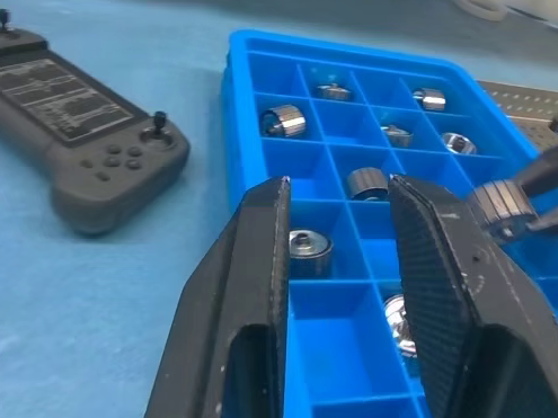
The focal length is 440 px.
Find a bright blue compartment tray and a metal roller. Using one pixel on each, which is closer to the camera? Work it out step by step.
Bright blue compartment tray: at (347, 373), depth ~ 20.2 cm
Metal roller: at (502, 207), depth ~ 22.7 cm
Compare the depths: 20.2 < 22.7
Answer: bright blue compartment tray
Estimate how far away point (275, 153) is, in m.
0.298
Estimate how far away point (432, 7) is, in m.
0.725
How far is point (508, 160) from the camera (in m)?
0.340
